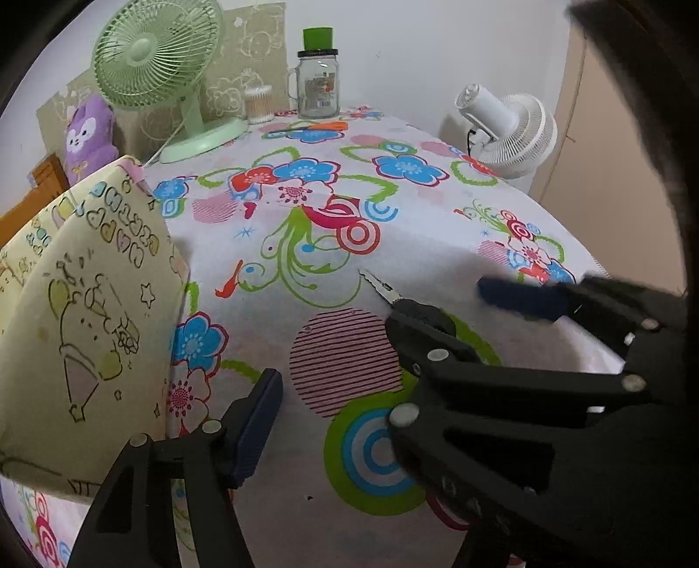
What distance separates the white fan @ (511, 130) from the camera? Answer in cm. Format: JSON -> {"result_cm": 48.9}
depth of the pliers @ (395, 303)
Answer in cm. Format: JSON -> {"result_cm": 14.9}
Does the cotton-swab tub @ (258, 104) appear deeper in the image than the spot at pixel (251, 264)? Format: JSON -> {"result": true}
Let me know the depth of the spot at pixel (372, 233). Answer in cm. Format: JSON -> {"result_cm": 18.8}
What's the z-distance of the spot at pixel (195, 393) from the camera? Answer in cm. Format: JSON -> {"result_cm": 11.6}
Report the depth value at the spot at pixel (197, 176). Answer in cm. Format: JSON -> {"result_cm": 26.8}
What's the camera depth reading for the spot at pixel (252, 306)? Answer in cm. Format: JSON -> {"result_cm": 14.9}
